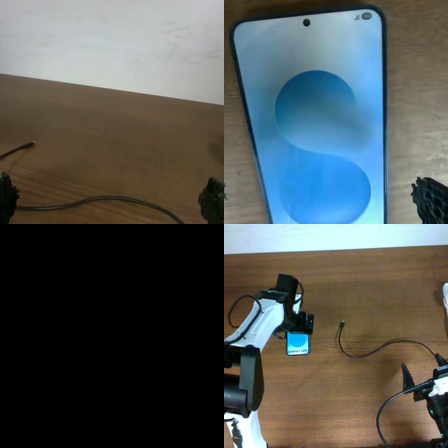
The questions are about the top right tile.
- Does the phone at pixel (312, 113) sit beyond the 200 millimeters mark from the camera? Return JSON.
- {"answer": false}
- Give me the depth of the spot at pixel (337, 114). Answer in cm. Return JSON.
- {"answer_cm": 11.7}
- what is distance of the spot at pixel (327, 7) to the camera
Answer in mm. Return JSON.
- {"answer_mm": 109}
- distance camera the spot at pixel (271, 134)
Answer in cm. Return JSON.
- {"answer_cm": 11.8}
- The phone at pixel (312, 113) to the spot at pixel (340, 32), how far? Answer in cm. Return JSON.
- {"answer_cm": 4.4}
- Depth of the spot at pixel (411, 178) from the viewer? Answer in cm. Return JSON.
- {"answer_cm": 14.5}
